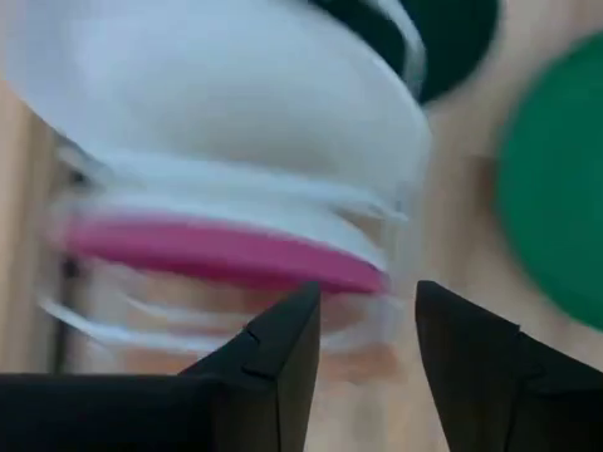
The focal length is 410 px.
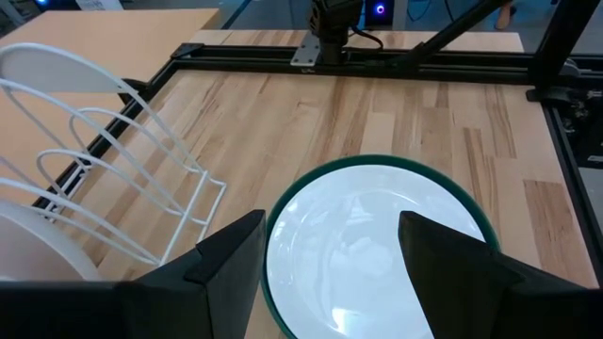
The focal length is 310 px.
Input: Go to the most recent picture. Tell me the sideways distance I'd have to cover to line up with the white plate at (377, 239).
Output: My estimate is 76 millimeters to the right.
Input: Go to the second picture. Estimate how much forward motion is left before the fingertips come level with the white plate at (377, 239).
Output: It's 214 millimeters.
